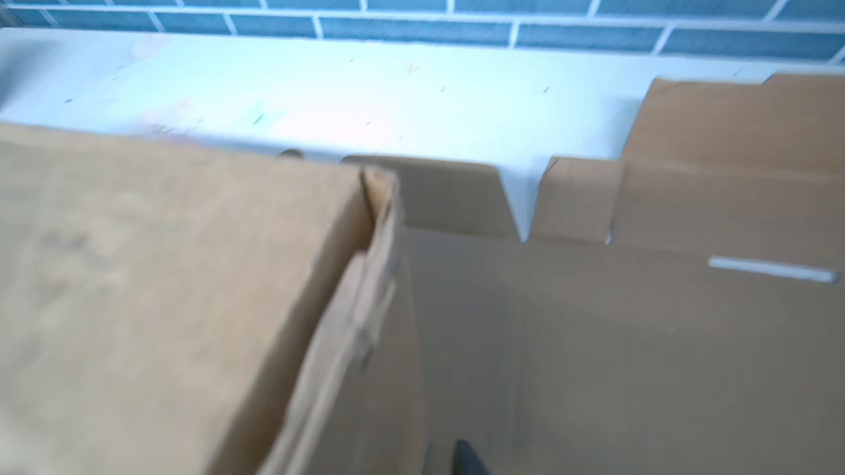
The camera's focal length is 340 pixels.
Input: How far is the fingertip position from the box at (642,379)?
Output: 16.2 centimetres
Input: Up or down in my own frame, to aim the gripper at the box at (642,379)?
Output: down
